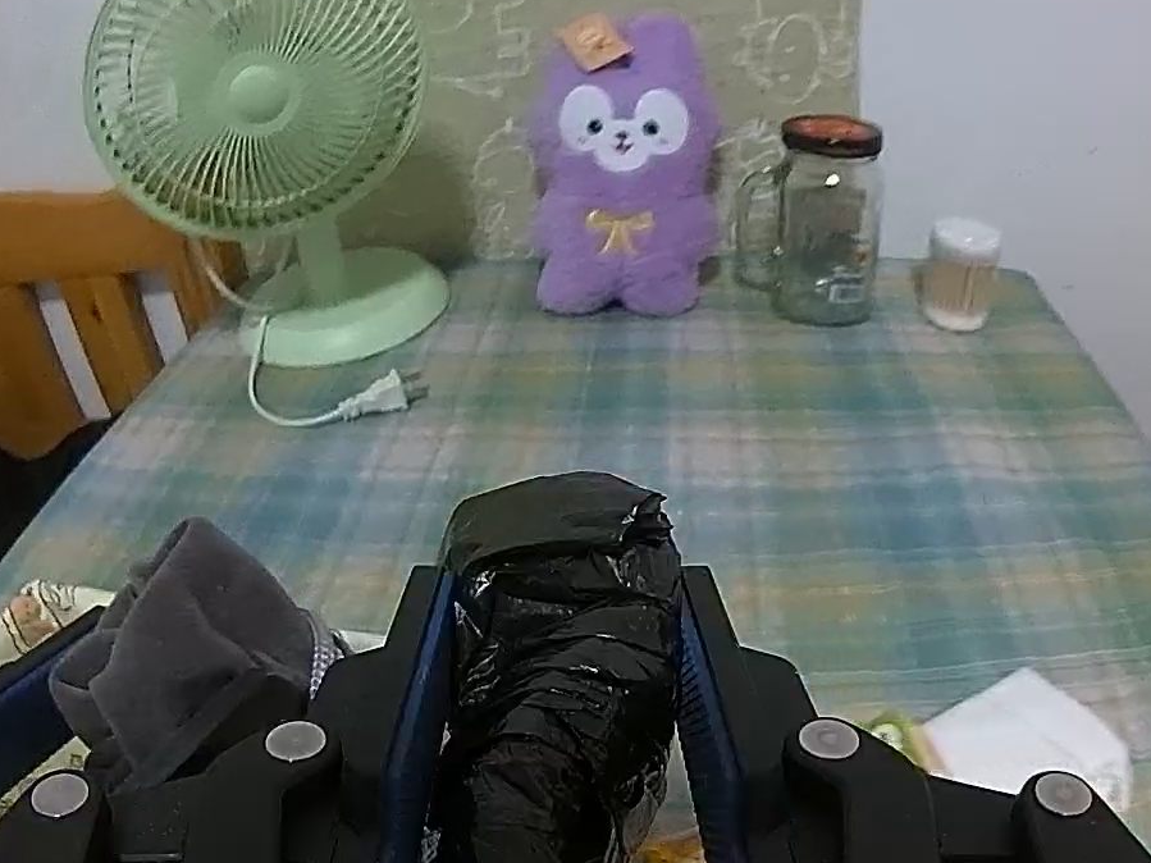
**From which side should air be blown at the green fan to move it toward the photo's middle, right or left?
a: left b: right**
a

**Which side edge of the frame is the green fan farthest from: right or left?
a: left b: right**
b

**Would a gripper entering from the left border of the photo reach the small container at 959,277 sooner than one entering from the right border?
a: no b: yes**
a

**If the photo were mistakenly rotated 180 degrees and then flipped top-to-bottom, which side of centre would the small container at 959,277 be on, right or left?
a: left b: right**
a

